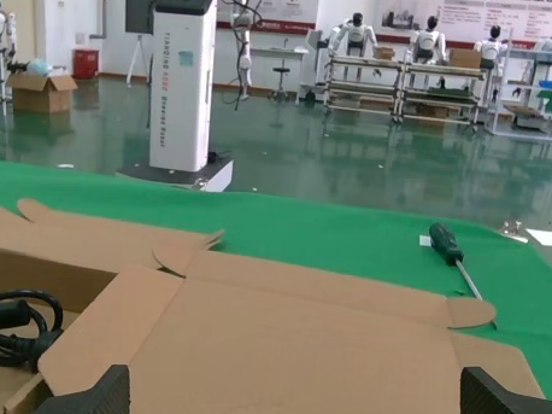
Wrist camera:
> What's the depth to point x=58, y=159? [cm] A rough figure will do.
365 centimetres or so.
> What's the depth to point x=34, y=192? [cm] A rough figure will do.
74 centimetres or so.
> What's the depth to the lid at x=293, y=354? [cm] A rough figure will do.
35 centimetres or so.
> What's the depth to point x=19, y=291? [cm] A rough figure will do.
38 centimetres or so.
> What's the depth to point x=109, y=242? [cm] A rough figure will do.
58 centimetres or so.
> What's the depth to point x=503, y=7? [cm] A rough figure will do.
607 centimetres or so.
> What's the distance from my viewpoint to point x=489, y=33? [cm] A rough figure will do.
It's roughly 619 centimetres from the lens.
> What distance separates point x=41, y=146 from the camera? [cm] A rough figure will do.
About 391 centimetres from the camera.
